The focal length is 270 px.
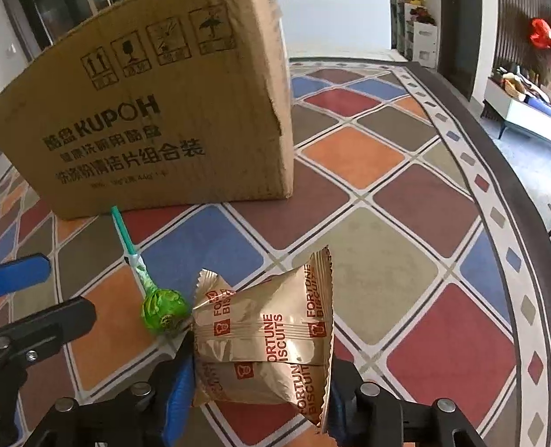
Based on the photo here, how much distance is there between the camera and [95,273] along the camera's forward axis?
168mm

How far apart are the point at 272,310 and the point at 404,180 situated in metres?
0.16

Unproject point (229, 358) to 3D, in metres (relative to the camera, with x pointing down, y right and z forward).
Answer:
(0.043, -0.014, 0.078)

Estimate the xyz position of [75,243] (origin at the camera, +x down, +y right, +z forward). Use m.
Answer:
(0.011, -0.177, 0.193)

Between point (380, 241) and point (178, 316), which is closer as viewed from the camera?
point (178, 316)

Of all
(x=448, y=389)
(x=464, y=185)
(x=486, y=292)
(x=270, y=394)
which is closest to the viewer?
(x=270, y=394)

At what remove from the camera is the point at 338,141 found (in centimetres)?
22.9

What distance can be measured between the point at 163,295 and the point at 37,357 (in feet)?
0.23

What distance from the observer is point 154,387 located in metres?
0.07

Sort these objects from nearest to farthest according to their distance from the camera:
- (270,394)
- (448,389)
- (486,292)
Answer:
(270,394) < (448,389) < (486,292)

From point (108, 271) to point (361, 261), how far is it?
170 mm

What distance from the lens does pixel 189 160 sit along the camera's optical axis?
0.16 m

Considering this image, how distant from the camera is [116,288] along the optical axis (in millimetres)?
156

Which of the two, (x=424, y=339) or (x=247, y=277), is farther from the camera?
(x=247, y=277)

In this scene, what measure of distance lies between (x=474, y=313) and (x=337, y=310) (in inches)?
3.26

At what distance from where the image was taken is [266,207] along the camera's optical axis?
18.5cm

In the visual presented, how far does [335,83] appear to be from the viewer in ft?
1.07

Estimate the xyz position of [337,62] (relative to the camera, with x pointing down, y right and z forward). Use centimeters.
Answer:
(-28.3, 11.0, 40.3)

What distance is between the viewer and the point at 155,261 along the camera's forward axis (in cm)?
16.7

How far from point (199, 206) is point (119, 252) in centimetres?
7.0

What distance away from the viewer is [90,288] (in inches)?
6.27

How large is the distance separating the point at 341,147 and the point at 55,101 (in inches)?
8.52
